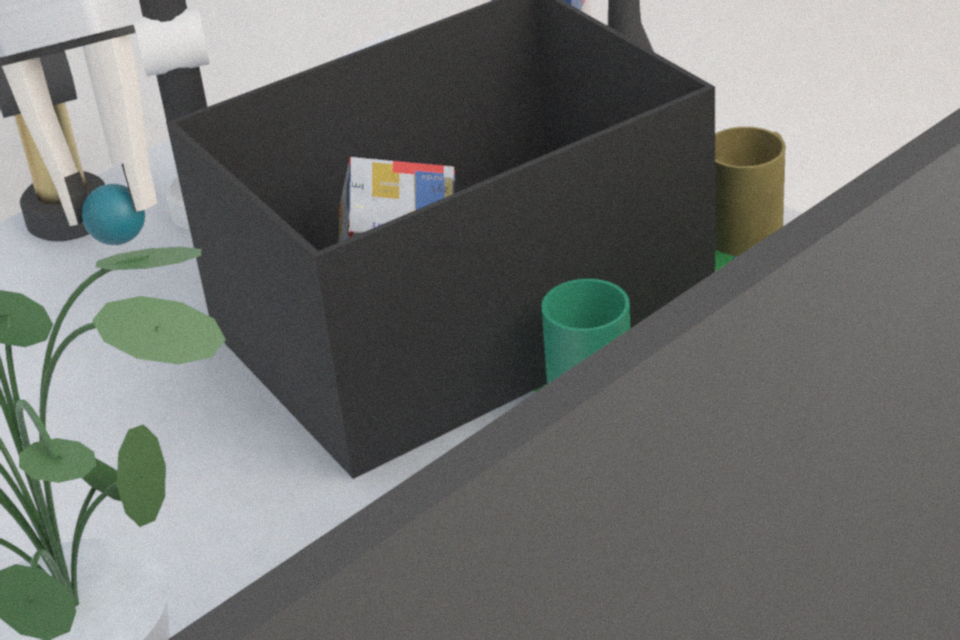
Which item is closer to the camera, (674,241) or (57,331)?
(57,331)

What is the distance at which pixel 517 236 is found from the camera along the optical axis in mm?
1346

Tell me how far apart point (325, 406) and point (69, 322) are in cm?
35.1

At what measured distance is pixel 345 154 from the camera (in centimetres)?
153.6

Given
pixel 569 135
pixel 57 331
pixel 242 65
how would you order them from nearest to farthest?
pixel 57 331 < pixel 569 135 < pixel 242 65

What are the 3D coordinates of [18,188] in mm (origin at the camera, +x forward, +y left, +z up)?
(3233, 884, 252)

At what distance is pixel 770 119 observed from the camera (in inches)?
126.42

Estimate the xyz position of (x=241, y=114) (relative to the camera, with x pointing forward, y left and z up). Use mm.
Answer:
(1453, 205, 177)

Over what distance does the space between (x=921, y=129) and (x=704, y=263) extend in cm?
178.6

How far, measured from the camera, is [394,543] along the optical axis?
2.146 ft

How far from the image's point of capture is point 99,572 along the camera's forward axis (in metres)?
1.15

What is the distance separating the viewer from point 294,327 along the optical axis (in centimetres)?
134.6

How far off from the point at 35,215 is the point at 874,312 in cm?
105.2

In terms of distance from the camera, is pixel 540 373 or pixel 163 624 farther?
pixel 540 373

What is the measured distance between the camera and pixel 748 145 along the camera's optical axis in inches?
62.38

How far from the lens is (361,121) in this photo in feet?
5.01

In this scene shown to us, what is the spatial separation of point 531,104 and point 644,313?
0.896 feet
